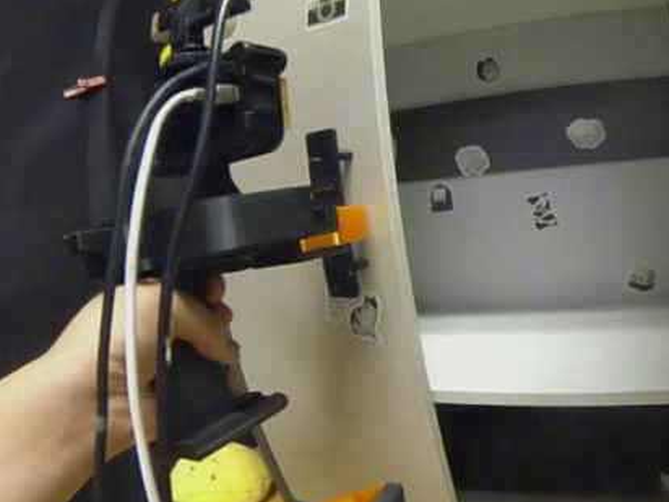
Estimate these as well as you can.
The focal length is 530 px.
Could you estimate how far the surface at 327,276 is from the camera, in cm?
45.2
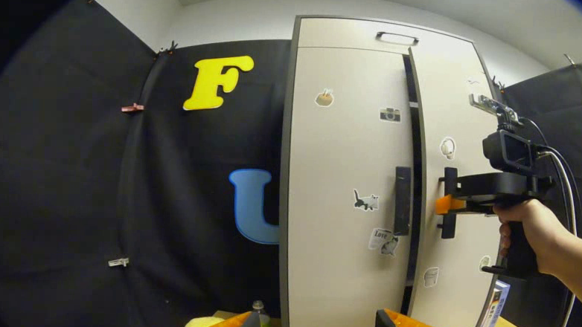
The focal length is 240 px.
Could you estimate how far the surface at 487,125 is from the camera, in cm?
42.2
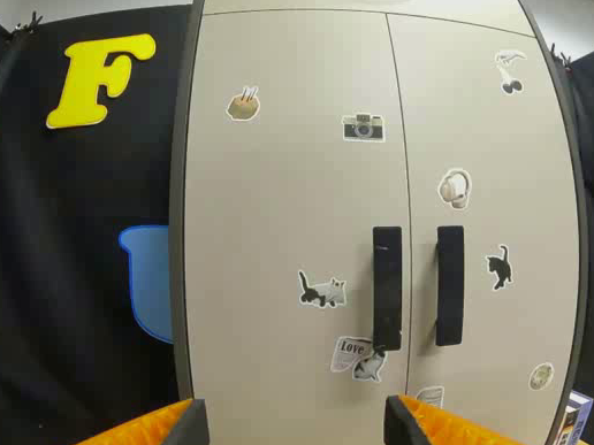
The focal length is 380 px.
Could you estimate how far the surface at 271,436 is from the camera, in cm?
37.8
